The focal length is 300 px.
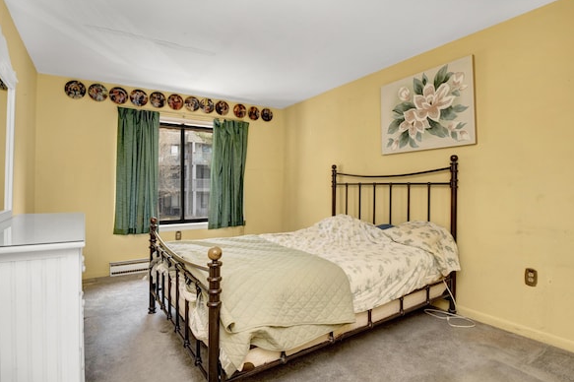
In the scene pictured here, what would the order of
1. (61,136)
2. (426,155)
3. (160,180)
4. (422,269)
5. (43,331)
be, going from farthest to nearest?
(160,180)
(61,136)
(426,155)
(422,269)
(43,331)

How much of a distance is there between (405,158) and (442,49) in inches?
41.2

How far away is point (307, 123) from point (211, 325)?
3.48 m

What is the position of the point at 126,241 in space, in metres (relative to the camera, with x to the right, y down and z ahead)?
(-2.04, 0.64, 3.88)

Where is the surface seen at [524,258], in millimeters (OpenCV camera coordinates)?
(1804, 512, 2235)

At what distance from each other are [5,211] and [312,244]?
2262 millimetres

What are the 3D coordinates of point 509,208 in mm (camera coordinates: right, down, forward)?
(1751, 135, 2311)

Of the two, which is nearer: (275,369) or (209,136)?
(275,369)

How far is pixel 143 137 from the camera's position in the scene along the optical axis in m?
3.90

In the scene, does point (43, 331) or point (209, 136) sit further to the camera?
point (209, 136)

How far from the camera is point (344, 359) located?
6.48 feet

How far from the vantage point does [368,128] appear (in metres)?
3.45

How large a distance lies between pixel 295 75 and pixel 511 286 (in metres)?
2.91

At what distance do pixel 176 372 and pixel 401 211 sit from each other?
2.41 m

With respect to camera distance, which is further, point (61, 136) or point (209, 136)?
point (209, 136)

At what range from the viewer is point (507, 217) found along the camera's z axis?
7.62 feet

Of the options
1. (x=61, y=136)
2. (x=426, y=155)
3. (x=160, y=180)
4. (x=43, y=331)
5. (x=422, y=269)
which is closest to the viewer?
(x=43, y=331)

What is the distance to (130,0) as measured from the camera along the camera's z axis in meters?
2.08

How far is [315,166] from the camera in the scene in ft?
14.1

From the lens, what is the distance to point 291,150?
483 centimetres

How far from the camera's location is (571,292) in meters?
2.02

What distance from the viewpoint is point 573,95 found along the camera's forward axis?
1988mm

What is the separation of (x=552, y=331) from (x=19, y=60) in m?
4.71
